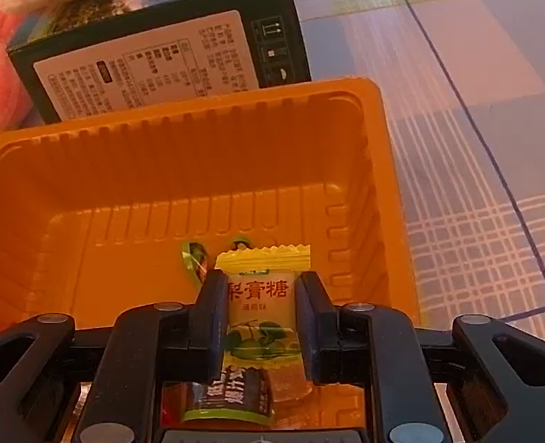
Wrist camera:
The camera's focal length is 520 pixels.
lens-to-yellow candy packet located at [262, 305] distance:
0.131 m
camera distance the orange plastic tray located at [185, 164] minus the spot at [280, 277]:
0.201 m
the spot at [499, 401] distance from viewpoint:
0.068 m
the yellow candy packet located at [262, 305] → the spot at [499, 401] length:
0.073 m
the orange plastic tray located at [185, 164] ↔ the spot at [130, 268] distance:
0.077 m
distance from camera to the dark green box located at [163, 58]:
0.335 m
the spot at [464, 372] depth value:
0.084 m
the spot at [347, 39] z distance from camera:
0.460 m
